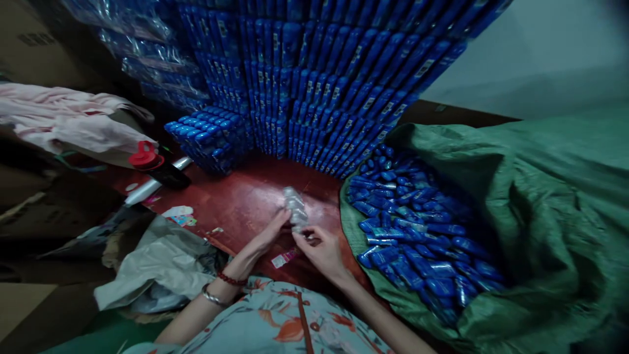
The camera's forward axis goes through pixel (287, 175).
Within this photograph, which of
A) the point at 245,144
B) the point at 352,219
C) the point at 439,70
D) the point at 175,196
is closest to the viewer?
the point at 439,70

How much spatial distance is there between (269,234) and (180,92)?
0.545 m

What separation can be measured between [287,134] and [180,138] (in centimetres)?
28.4

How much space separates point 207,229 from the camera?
16.45 inches

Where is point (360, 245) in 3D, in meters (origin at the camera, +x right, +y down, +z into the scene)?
(0.185, 0.237, 0.395)

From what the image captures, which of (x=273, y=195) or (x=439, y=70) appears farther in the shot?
(x=273, y=195)

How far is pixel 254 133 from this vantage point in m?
0.521

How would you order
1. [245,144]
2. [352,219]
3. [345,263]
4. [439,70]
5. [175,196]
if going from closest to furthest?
[439,70]
[345,263]
[352,219]
[175,196]
[245,144]

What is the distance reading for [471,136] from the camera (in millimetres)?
348

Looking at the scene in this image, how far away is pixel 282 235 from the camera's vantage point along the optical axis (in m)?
0.398

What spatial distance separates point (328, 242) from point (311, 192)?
23.6cm

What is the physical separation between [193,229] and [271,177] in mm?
296

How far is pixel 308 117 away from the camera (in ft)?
1.237

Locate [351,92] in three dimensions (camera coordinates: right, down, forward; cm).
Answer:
(11.6, -20.1, 28.1)

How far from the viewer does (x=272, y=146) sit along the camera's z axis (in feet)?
1.749

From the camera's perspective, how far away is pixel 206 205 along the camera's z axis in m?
0.462

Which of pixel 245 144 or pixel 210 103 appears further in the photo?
pixel 245 144

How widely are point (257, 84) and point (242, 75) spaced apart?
0.128 feet

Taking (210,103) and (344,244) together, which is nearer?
(344,244)

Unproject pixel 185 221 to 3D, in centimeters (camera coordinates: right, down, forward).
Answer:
(-28.4, 16.7, 42.9)

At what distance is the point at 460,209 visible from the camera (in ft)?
1.317

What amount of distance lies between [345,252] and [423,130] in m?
0.470

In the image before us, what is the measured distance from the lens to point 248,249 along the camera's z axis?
29.5 cm
